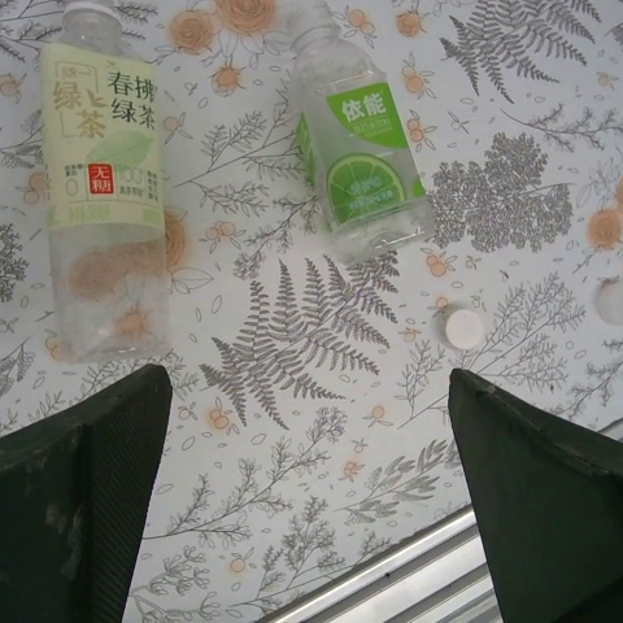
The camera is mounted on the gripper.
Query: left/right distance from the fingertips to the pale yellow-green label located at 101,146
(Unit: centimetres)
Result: 11 cm left
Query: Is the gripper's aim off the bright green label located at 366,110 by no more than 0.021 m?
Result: no
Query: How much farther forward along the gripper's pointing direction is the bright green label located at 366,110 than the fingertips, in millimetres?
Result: about 199 mm
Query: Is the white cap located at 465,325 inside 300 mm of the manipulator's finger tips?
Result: yes
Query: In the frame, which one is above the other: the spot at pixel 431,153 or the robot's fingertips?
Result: the spot at pixel 431,153
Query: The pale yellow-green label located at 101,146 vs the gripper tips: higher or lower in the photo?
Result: higher
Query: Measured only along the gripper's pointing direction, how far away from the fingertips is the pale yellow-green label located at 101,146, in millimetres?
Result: about 158 mm
